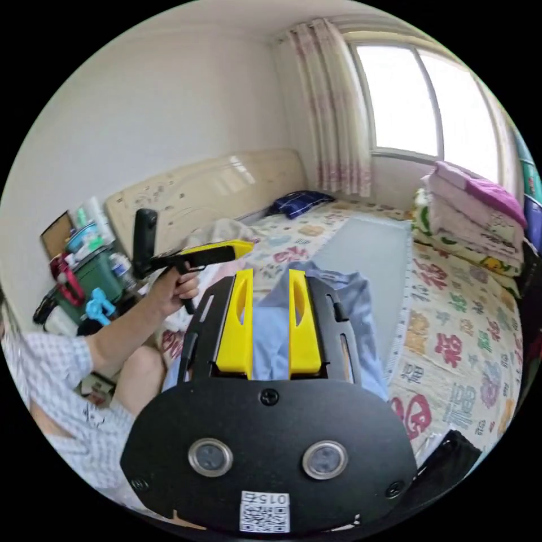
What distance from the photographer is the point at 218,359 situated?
0.062m

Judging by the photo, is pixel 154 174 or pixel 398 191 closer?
pixel 154 174

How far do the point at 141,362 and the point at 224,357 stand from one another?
0.770m

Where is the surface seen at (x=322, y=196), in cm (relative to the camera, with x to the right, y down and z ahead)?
(61.1, -94.0, 167.7)

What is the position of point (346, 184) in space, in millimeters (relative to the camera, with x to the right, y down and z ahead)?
(827, -1003, 1457)

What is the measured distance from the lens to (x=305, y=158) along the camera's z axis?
1722mm

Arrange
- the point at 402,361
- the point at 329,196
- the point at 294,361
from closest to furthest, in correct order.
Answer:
the point at 294,361 < the point at 402,361 < the point at 329,196

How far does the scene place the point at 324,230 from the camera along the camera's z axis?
1.108 m

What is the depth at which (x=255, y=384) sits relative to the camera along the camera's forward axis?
4.8 cm

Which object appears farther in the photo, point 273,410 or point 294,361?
point 294,361

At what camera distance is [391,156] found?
3.357 ft

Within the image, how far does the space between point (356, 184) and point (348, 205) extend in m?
0.246

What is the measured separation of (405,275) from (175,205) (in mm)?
1590

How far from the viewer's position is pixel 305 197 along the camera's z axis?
1597mm

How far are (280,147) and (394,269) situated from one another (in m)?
1.855

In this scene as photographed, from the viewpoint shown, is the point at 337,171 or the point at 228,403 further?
the point at 337,171

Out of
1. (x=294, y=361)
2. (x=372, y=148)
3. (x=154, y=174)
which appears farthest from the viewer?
(x=372, y=148)

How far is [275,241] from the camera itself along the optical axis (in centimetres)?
107.9

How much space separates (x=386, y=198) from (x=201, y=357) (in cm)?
200.3

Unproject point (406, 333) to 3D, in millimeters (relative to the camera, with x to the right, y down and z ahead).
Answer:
(486, 202, 422)

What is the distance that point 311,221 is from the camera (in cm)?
128.0

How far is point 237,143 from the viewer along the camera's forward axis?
1.261 metres

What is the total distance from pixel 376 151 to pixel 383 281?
1541mm
